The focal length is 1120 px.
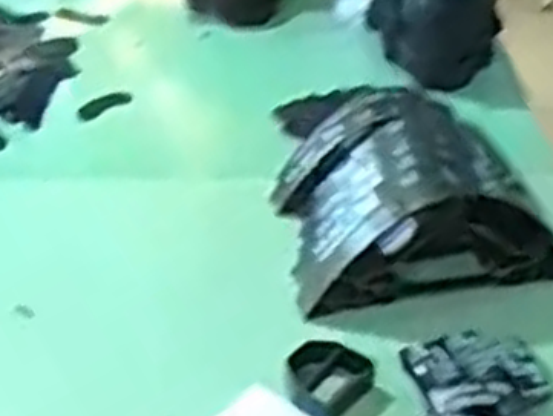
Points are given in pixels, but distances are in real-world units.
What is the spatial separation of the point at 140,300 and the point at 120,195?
0.165 meters

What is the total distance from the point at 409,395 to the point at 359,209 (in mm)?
186

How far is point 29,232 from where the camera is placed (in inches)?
46.74

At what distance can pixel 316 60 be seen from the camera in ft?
5.083

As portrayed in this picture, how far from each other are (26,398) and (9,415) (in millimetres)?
22

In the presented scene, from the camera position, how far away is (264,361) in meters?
1.070

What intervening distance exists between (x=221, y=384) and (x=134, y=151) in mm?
358

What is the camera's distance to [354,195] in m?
1.114

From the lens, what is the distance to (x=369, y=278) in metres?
1.090

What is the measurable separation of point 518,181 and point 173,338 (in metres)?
0.399

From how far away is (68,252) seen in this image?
117.2 centimetres

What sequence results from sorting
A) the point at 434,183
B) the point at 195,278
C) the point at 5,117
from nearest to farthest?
the point at 434,183 → the point at 195,278 → the point at 5,117

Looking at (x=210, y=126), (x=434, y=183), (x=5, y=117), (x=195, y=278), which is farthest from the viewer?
(x=210, y=126)

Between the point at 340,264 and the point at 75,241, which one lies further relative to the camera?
the point at 75,241

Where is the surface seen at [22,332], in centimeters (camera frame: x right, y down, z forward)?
(-24.9, 12.1, 108.5)

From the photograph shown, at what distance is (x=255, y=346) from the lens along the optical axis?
1.082 m

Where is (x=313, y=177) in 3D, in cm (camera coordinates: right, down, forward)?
(4.0, -3.3, 121.7)

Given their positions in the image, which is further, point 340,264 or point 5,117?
point 5,117

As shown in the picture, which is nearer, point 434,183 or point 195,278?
point 434,183

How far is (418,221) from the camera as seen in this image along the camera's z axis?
1079mm

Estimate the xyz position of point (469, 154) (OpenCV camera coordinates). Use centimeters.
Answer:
(19.4, -5.4, 114.2)

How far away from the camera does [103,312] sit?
112.1 centimetres

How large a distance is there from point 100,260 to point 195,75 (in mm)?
476
